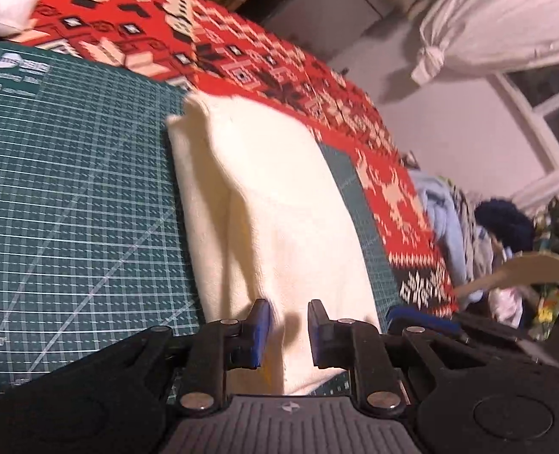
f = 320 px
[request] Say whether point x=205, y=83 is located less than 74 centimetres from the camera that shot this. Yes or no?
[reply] Yes
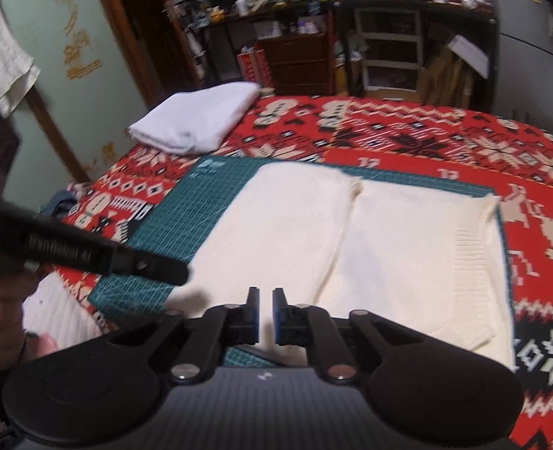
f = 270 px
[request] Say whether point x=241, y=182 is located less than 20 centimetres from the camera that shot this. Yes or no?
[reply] No
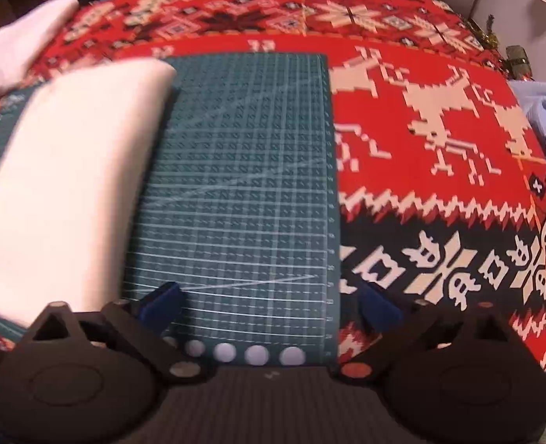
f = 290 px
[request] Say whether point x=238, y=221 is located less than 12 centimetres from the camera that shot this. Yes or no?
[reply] No
